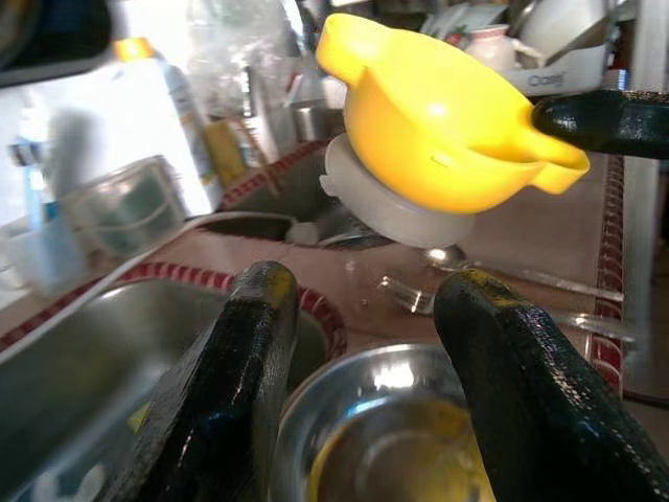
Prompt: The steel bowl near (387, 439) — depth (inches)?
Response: 9.3 in from the camera.

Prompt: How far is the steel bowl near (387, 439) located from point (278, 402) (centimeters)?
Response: Roughly 18.2 cm.

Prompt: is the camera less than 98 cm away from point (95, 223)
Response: yep

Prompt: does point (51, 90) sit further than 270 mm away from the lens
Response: yep

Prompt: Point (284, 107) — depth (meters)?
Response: I'd say 0.761 m.

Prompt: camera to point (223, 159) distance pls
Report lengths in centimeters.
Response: About 68.5 cm from the camera.

